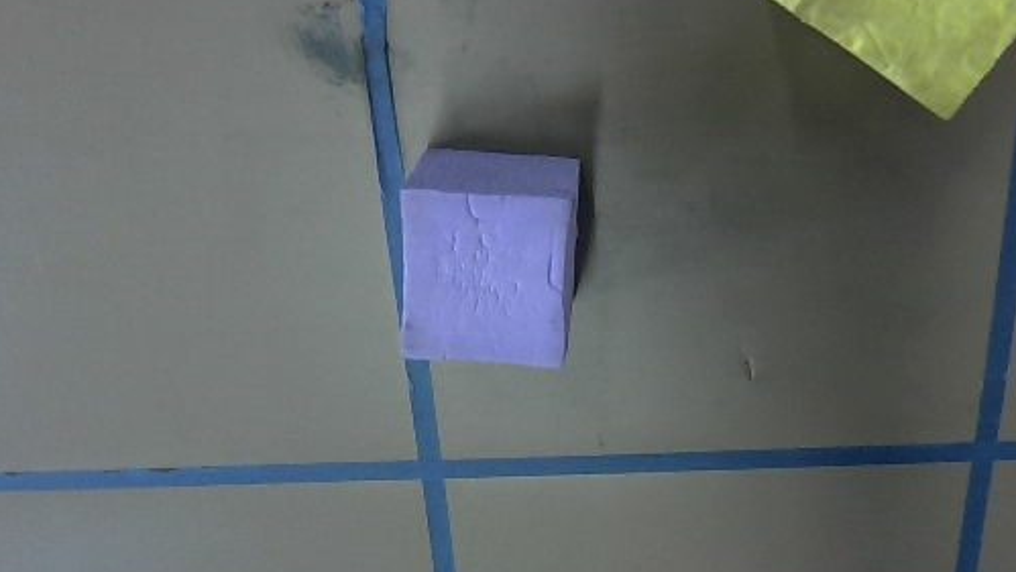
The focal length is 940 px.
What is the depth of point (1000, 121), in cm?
35.1
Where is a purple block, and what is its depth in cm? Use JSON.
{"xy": [487, 216], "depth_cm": 30.6}
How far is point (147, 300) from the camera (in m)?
0.383
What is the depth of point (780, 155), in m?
0.357
